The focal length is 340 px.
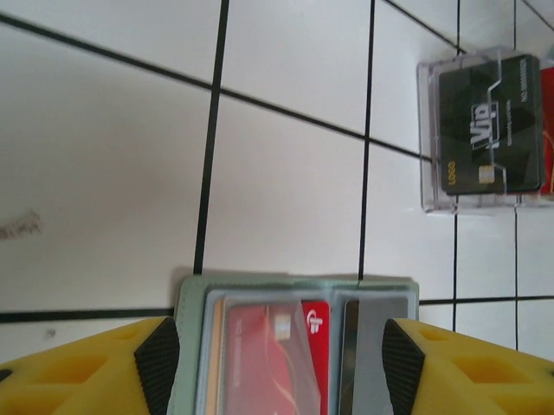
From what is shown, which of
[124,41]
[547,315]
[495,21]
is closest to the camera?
[124,41]

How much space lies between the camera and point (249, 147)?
16.5 cm

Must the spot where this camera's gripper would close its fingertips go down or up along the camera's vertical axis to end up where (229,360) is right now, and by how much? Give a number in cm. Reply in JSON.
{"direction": "down", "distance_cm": 3.0}

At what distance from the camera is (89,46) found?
130 millimetres

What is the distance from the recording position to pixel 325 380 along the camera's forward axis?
0.559 feet

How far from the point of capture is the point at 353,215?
0.200m

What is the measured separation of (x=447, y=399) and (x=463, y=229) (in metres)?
0.234

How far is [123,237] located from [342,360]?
0.125 m

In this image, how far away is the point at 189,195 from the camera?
14.8cm

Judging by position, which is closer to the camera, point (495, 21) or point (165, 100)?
point (165, 100)

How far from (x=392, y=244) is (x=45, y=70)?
0.647 feet

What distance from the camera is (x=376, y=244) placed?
0.209m

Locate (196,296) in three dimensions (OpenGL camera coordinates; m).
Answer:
(-0.034, -0.037, -0.145)

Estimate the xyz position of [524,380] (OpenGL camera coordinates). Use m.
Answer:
(0.044, -0.031, -0.061)

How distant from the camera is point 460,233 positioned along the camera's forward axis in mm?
262

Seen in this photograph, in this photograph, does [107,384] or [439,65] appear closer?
[107,384]

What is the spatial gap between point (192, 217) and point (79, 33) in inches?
3.24

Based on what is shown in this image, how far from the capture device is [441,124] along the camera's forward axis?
0.784ft

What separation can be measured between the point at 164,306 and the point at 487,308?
26.2cm

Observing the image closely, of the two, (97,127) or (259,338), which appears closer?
(97,127)

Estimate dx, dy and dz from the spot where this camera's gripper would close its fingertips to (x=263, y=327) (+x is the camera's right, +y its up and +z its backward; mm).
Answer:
(-7, -19, -60)

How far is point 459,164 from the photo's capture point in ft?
0.756

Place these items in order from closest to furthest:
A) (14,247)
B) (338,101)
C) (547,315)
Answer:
(14,247)
(338,101)
(547,315)

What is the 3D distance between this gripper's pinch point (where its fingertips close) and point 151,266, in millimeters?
68

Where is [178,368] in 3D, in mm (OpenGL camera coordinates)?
(-40, -66, -140)

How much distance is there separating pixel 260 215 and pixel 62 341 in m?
0.093

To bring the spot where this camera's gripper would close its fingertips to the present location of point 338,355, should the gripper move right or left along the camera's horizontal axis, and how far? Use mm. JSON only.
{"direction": "right", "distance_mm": 32}
